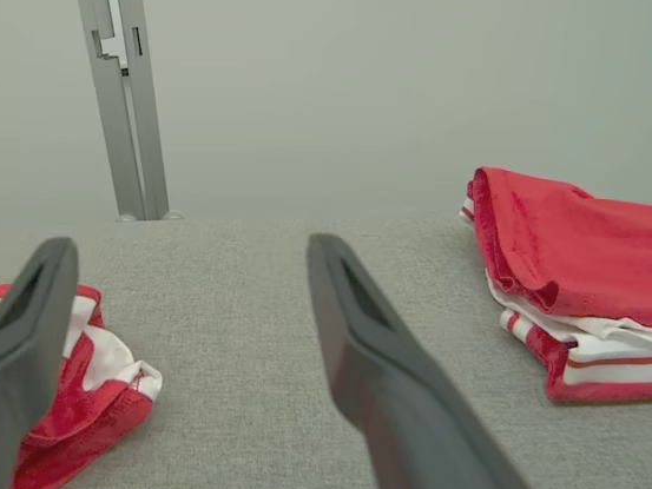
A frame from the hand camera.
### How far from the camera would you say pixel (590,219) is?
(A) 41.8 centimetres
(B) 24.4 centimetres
A

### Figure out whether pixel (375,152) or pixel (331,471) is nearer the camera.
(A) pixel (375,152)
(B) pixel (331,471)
B

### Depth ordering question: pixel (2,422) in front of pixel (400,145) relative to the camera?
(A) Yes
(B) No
A

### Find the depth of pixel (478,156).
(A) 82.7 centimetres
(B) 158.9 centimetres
A

